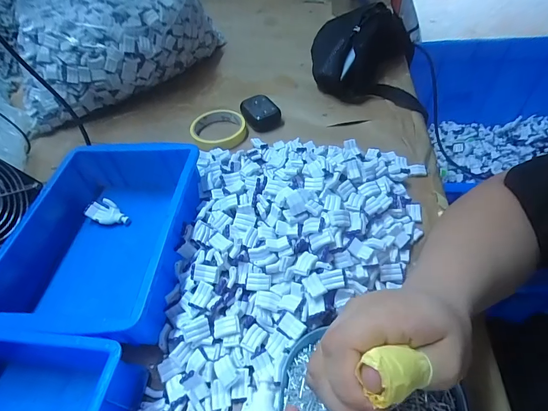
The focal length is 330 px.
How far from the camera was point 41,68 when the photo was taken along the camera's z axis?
556 mm

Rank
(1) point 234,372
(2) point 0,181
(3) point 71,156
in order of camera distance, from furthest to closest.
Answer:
(3) point 71,156 > (2) point 0,181 > (1) point 234,372

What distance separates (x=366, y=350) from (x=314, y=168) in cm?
25.4

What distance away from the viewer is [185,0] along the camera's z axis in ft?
2.03

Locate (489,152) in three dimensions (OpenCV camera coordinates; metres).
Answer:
(0.560, -0.137, 0.855)

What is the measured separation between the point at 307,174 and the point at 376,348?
25.2cm

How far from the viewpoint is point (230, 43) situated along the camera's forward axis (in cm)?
79.0

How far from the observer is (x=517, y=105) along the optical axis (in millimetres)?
911

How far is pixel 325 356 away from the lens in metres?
0.18

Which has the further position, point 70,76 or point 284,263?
point 70,76

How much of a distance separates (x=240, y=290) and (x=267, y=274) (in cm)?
3.5

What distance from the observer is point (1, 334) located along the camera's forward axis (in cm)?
27.9

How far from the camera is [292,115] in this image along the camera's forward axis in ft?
1.89

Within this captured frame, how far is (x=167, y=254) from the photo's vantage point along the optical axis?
365mm

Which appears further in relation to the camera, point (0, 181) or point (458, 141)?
point (458, 141)

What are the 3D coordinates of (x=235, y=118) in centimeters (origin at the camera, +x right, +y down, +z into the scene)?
(-6.8, -15.2, 57.2)

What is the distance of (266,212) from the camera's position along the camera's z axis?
38.2 cm

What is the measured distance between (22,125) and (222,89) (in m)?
0.36

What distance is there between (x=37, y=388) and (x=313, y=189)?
33.7 cm

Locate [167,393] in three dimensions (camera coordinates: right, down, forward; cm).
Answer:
(-9.8, 17.1, 30.0)

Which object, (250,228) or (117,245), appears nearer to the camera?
(250,228)

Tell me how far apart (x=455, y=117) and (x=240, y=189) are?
783mm

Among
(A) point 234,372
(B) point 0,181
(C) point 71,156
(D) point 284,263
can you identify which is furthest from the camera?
(C) point 71,156
